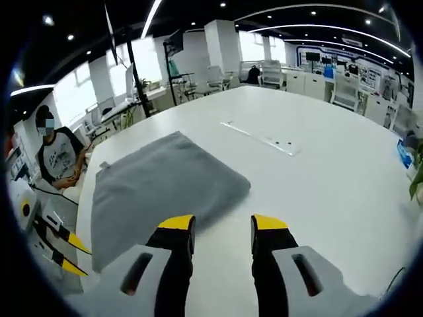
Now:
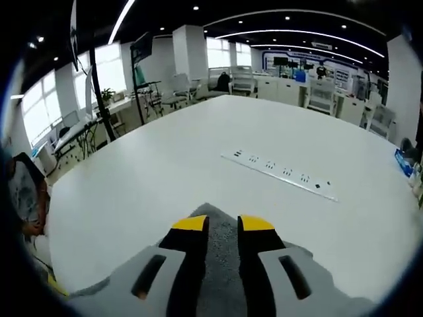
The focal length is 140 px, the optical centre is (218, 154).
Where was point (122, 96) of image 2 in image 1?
[158, 85]
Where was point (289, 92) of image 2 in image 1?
[315, 87]
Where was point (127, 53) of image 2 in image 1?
[161, 48]
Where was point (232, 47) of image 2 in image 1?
[266, 41]
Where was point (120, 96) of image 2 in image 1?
[156, 85]
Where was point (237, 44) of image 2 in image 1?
[271, 38]
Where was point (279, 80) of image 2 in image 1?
[307, 75]
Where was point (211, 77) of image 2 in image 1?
[243, 70]
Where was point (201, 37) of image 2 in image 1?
[233, 31]
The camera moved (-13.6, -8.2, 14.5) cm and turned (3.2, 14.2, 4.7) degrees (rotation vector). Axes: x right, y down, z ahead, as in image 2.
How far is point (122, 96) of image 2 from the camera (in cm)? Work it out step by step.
Match in image 1: (158, 85)
Lens distortion: too large to triangulate
Depth: about 214.0 cm
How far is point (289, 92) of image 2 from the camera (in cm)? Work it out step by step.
Match in image 1: (315, 87)
Lens distortion: too large to triangulate
Depth: about 198.7 cm
